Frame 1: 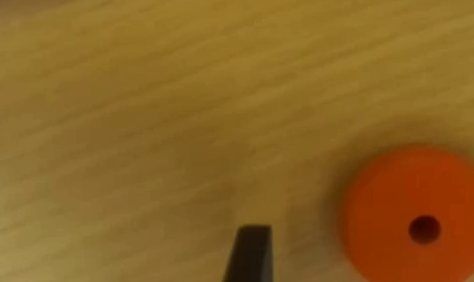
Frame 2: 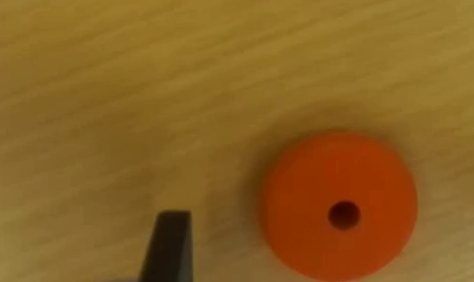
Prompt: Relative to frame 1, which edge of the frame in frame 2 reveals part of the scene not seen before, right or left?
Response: right

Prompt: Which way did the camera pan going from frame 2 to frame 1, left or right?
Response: left

